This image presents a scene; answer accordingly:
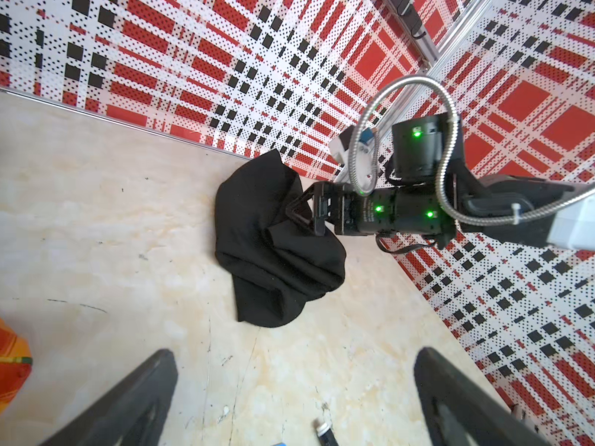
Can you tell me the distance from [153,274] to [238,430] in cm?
18.0

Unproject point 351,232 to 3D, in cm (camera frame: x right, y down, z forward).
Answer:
(7.2, 1.1, 33.4)

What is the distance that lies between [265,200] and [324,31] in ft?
1.291

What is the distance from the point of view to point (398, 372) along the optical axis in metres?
0.428

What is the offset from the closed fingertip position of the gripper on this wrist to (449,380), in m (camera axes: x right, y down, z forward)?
(0.047, -0.006, -0.019)

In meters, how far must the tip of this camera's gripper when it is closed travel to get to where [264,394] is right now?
0.225

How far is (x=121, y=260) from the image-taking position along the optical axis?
28.3cm

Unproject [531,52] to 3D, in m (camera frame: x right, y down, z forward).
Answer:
(0.564, -0.384, 0.605)

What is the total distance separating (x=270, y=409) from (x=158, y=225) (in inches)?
10.21

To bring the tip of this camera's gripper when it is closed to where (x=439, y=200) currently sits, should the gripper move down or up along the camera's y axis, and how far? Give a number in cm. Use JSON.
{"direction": "up", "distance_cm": 7.3}

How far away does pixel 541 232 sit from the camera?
0.781 feet

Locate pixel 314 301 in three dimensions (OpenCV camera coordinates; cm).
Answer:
(2.9, 12.4, 42.3)

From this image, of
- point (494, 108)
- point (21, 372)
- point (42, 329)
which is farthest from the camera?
point (494, 108)

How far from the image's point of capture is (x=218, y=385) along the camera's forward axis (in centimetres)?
25.6

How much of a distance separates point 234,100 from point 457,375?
2.037 feet

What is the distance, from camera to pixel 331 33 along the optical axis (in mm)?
563

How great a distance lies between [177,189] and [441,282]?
2.314 feet

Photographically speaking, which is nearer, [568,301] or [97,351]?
[97,351]

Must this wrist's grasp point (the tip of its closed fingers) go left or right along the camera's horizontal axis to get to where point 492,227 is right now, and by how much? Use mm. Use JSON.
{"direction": "right", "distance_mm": 193}

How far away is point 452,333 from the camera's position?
63.8cm

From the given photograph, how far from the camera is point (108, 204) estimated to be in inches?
12.72

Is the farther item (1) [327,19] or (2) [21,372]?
(1) [327,19]

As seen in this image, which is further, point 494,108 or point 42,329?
point 494,108

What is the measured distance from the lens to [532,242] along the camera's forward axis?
0.244 m

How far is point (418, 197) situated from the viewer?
28.4cm

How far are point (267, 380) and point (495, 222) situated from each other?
0.283 meters

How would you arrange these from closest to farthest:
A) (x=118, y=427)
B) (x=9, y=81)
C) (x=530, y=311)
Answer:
(x=118, y=427)
(x=9, y=81)
(x=530, y=311)
